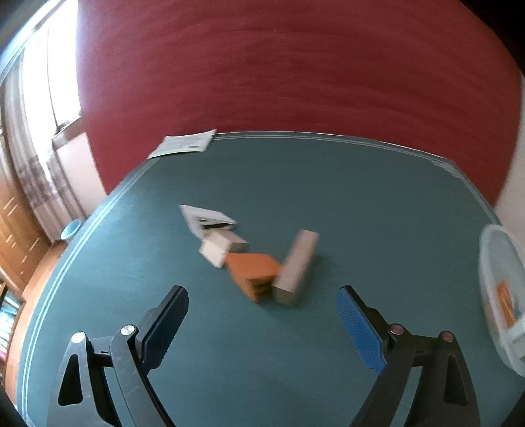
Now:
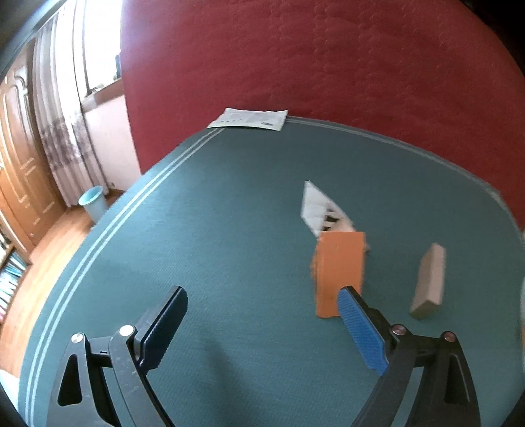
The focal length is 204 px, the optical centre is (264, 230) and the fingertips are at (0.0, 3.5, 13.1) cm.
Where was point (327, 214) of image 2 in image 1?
[202, 223]
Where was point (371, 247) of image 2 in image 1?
[248, 243]
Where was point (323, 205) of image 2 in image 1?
[195, 218]
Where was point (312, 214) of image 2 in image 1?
[192, 225]
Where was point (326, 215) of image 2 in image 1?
[202, 225]
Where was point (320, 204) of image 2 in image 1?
[193, 217]
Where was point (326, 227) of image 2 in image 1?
[206, 233]
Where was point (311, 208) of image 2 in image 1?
[190, 220]
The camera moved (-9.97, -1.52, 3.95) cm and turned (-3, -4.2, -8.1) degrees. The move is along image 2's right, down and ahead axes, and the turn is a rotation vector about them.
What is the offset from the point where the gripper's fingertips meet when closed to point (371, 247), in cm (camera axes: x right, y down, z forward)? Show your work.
In image 1: (248, 243)
Lens distortion: too large to triangulate
Depth by eye ~ 16.5 cm
Right of the camera ~ 9.6 cm
Down from the camera ~ 1.6 cm
Offset = (right, down, depth) - fingertips = (9.6, 1.6, 16.5) - (0.0, 3.5, 13.1) = (9.6, -1.9, 3.4) cm
Between the fingers? no
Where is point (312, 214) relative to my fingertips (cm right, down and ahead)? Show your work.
In image 1: (192, 225)
Lens distortion: small
With the camera's turn undone = (192, 225) rotated by (3, 4.2, 8.1) degrees = (210, 206)
Parallax in x = 210 - 312 = -102 px
Pixels from centre = 210 - 264 = -54 px
Depth = (focal length * move right - pixels from centre * move ahead) / parallax = (204 * (-9.97) - (-54) * 3.95) / (-102) = (-2033.88 - (-213.3)) / (-102) = -1820.58 / (-102) = 17.8 cm
Right of the camera = (x - centre x) * depth / focal length = (312 - 264) * 17.8 / 204 = 4.2 cm
Down from the camera = (y - centre y) * depth / focal length = (214 - 230) * 17.8 / 204 = -1.4 cm
Offset = (right, down, depth) - fingertips = (4.2, -1.4, 17.8) - (0.0, 3.5, 13.1) = (4.2, -4.9, 4.7) cm
Between the fingers? no
